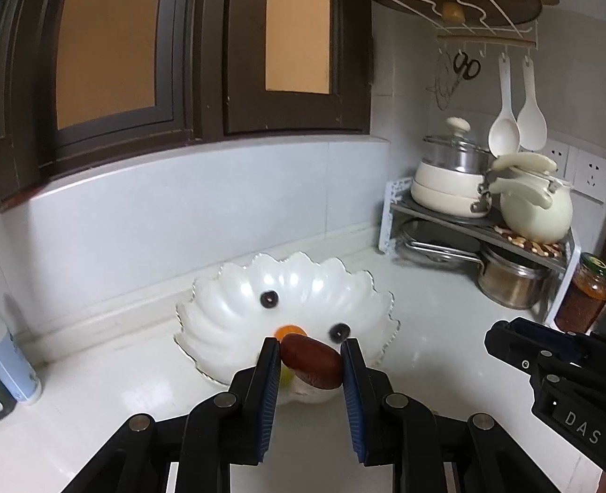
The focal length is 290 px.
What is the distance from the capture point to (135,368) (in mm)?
327

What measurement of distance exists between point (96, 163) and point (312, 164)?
371mm

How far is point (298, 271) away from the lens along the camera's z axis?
47.2 centimetres

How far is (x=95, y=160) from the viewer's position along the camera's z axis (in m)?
0.38

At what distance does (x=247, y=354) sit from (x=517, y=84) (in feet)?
2.18

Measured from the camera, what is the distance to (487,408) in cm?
26.0

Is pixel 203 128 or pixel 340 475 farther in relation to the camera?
pixel 203 128

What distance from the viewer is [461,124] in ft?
1.52

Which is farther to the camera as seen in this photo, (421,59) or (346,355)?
(421,59)

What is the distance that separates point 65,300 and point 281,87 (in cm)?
52.6

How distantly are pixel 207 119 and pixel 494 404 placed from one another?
1.962 ft

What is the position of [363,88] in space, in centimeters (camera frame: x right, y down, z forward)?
(13.7, -37.2, 59.3)

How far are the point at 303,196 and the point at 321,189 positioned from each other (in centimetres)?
4.3

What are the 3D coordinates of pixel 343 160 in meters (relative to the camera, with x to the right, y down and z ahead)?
(0.079, -0.172, 0.551)

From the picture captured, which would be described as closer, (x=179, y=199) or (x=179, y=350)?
(x=179, y=350)

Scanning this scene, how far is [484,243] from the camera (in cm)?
47.8

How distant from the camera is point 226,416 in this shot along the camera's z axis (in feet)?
0.21

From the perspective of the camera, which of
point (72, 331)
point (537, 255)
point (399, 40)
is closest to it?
point (72, 331)

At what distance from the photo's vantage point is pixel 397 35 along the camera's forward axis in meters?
0.50

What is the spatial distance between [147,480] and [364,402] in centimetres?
6.2

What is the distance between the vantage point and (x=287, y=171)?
48.8 centimetres

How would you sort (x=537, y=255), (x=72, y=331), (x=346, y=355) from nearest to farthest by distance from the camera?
(x=346, y=355), (x=72, y=331), (x=537, y=255)

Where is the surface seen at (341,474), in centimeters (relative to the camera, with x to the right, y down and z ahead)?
(3.6, 21.7, 21.2)
